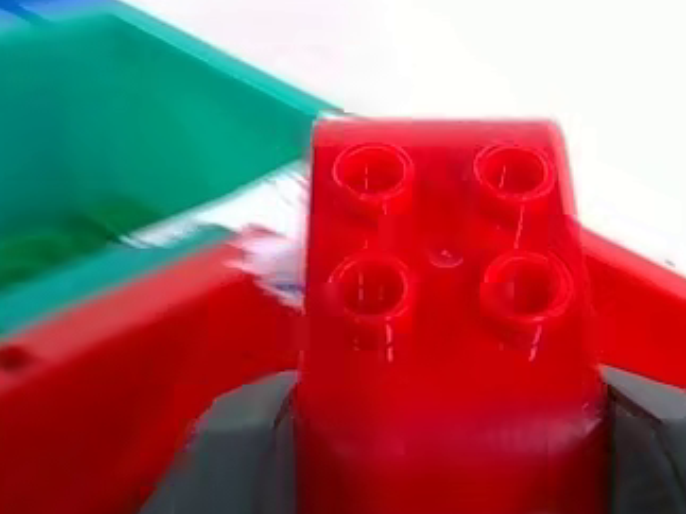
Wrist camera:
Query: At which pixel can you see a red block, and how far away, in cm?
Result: (449, 317), 9.0 centimeters
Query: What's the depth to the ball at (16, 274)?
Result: No ball in view
